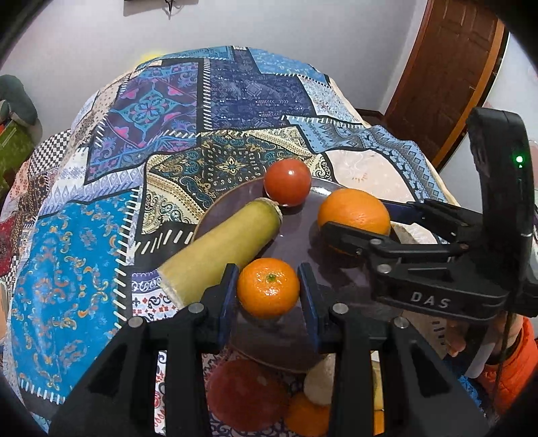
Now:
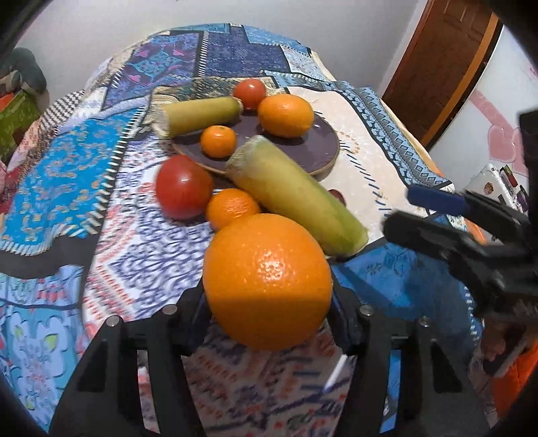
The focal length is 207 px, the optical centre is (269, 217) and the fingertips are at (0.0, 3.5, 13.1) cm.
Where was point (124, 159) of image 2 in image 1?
[134, 308]
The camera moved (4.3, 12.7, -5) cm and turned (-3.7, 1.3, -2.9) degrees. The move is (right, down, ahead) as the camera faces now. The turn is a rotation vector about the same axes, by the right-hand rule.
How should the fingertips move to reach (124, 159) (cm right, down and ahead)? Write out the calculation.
In image 1: (134, 308)
Lens distortion: too large to triangulate
Depth by eye ≈ 18.4 cm
Right of the camera ≈ -16.3 cm
Down from the camera ≈ -6.5 cm
From the fingertips = (right, down, depth) − fingertips = (-16.3, -6.5, 18.4) − (0.0, 3.5, 13.1) = (-16.3, -10.0, 5.3) cm
Between the fingers? no
